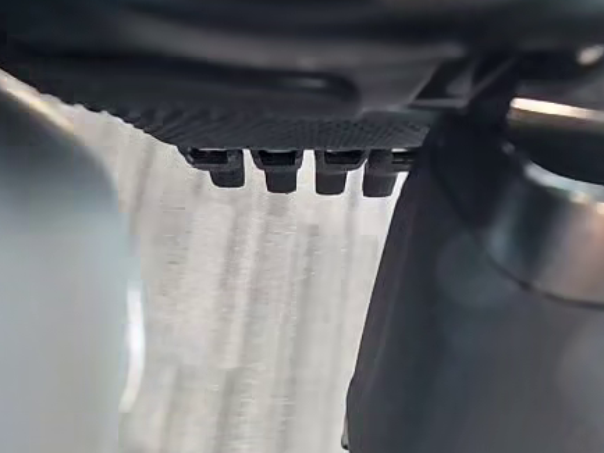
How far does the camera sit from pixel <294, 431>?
Around 64cm

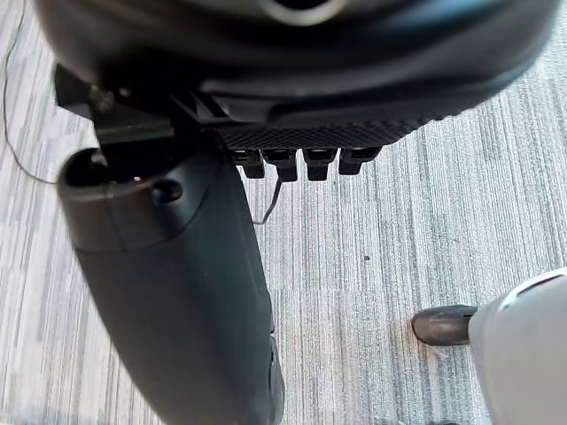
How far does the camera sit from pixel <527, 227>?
Around 50cm

